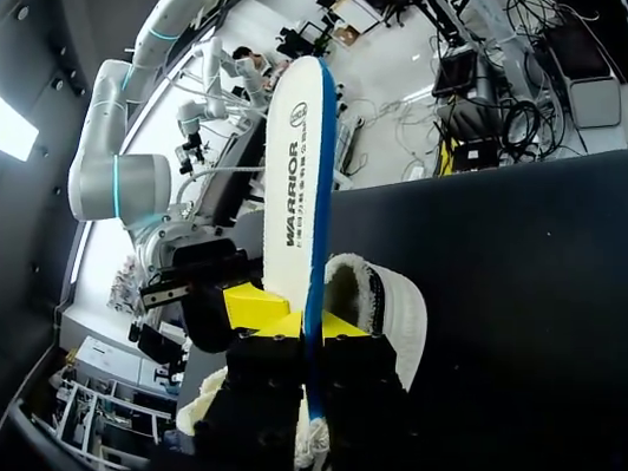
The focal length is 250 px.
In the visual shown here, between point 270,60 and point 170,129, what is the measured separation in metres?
2.427

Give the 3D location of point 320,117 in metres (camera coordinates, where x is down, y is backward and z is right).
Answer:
(-0.050, -0.098, 0.003)

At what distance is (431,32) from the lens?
5.007ft

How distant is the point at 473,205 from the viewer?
139mm

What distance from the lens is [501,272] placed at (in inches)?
4.33

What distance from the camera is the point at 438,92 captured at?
74.7 cm

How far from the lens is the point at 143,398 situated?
2353mm

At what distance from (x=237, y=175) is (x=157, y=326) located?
3.729m

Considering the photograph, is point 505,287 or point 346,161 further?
point 346,161

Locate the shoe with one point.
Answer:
(387, 311)

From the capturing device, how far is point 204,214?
3.715ft

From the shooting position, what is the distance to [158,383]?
2755mm

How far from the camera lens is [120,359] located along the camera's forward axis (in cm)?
276.3

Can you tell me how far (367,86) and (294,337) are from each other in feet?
8.338

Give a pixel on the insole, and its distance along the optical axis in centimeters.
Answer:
(296, 169), 11.2 centimeters

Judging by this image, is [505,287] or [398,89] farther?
[398,89]

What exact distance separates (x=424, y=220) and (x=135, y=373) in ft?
14.558

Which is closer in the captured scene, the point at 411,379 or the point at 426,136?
the point at 411,379

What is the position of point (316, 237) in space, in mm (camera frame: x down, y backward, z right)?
(1, -104, 1)
